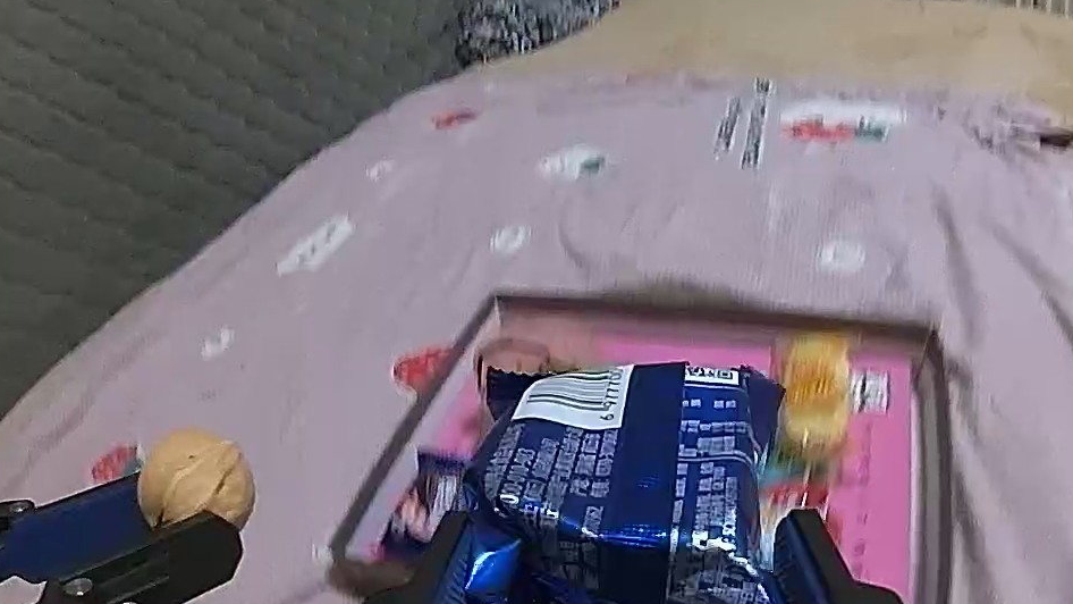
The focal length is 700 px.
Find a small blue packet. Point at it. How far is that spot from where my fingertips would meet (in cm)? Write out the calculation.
Where the fingertips would meet: at (640, 538), depth ≈ 12.9 cm
Small blue packet: at (613, 487), depth ≈ 11.5 cm
Ahead = object depth - fingertip depth = 11.5 - 12.9 = -1.4 cm
Right of the fingertips ≈ -0.5 cm
Down from the fingertips ≈ -1.3 cm
Straight-line distance = sqrt(ahead^2 + right^2 + down^2) = sqrt((-1.4)^2 + (-0.5)^2 + (-1.3)^2) = 2.0 cm
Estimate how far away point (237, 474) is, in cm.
16.0
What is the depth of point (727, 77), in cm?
85.4
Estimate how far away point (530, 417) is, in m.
0.131
